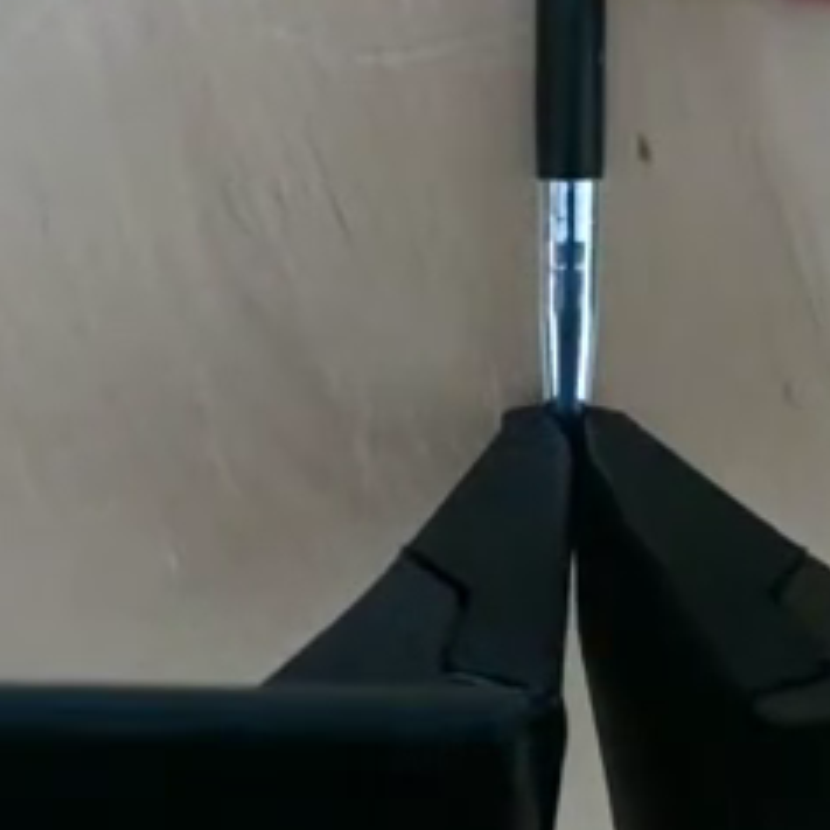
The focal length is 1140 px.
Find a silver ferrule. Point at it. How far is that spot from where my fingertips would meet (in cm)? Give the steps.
Where the fingertips would meet: pixel (560, 461), depth ≈ 11.0 cm
Silver ferrule: pixel (572, 197), depth ≈ 9.4 cm
Forward = object depth - fingertip depth = 9.4 - 11.0 = -1.6 cm
Right of the fingertips ≈ 0.0 cm
Down from the fingertips ≈ -2.4 cm
Straight-line distance = sqrt(forward^2 + right^2 + down^2) = sqrt((-1.6)^2 + 0.0^2 + (-2.4)^2) = 2.9 cm
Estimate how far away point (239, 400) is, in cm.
9.2
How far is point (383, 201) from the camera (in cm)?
9.1
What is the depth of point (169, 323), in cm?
9.0
